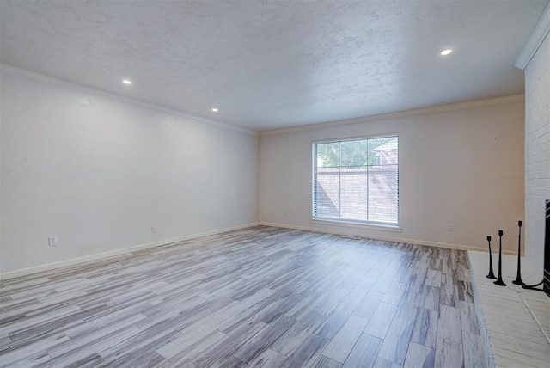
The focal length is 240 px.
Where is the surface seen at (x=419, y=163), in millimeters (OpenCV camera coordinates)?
(2892, -403, 4859)

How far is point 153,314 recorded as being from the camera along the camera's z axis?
2.27 m

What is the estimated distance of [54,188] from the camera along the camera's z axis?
350 cm

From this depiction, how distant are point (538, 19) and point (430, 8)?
1.05 meters

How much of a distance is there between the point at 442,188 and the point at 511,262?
2106 mm

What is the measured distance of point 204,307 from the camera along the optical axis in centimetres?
240

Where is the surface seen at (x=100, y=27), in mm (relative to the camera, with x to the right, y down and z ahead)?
(-1657, -1493, 2316)

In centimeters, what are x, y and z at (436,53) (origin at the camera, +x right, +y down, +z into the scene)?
(184, -148, 276)

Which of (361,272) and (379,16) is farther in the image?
(361,272)

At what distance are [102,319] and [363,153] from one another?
529 centimetres

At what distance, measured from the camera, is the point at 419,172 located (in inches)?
191

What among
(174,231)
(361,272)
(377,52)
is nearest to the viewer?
(377,52)

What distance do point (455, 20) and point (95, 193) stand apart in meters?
5.10

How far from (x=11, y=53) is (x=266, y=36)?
296 cm

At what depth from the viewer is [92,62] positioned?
2998 millimetres

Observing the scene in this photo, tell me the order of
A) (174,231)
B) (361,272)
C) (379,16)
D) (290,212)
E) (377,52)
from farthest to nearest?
(290,212)
(174,231)
(361,272)
(377,52)
(379,16)

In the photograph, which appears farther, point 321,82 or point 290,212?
point 290,212

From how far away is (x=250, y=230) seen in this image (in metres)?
6.40

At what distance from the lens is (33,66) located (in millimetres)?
3113

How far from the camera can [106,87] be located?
3.79 m

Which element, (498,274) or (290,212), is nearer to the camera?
(498,274)

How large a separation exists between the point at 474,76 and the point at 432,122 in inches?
58.3

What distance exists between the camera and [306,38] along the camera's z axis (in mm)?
2465
